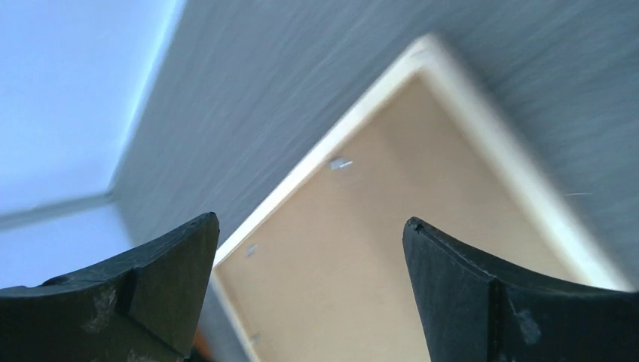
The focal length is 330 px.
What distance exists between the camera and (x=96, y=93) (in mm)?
512

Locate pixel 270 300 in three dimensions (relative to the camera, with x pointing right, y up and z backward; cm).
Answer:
(-5.8, -15.1, -42.6)

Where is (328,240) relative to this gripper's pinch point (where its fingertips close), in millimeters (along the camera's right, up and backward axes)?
(16, -38, -182)

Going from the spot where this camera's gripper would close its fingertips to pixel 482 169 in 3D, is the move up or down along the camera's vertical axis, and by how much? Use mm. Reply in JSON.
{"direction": "up", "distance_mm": 29}

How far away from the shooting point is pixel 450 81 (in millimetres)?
219

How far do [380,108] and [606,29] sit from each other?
0.447ft

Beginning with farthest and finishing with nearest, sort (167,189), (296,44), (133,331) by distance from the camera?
1. (167,189)
2. (296,44)
3. (133,331)

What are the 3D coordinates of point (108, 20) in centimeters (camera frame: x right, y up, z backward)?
(-26.3, 20.9, -41.0)

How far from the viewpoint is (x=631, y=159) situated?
0.556ft

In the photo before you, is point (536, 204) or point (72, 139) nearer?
point (536, 204)

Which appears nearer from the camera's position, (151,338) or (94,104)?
(151,338)

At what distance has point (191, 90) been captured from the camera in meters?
0.435

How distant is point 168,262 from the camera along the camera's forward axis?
0.101 metres

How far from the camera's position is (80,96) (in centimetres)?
50.1

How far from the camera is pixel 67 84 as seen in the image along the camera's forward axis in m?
0.470

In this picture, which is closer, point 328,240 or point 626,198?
point 626,198

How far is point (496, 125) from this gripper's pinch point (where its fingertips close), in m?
0.143

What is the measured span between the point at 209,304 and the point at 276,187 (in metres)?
0.308

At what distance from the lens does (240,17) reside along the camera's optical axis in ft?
1.118

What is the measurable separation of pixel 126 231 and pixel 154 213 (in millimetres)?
208

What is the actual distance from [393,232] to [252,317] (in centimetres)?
29.0

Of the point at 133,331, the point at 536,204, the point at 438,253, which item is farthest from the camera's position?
the point at 536,204

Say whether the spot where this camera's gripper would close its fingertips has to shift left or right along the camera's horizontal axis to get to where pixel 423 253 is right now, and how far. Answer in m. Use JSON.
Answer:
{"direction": "right", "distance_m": 0.044}

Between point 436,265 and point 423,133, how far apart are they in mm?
151

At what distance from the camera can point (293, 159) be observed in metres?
0.337

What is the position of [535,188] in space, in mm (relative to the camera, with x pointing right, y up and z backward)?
(137, -2, -201)

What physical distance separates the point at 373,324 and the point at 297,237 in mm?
118
